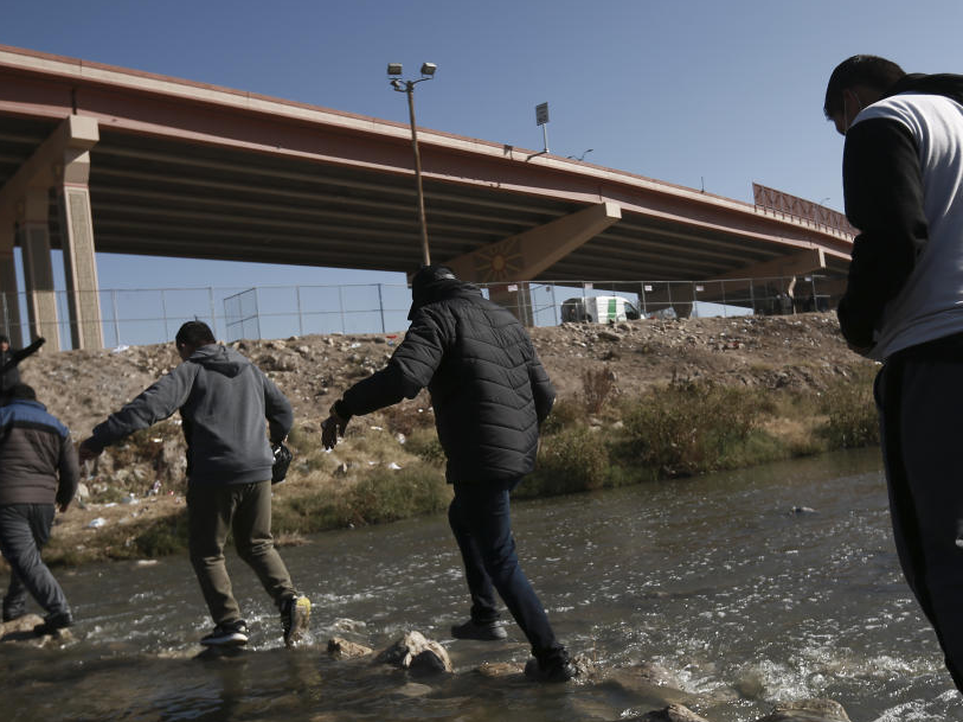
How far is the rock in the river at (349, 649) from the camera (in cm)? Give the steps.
Opposite edges: (328, 640), (370, 655)
Real size ≈ 26.4 cm
Size in the image = √((370 - 328)² + (655 - 640)²) = 45 px
Focal length ≈ 860 px
Depth = focal length · real size / size in the image = 860 · 26.4 / 45 = 504.5 cm
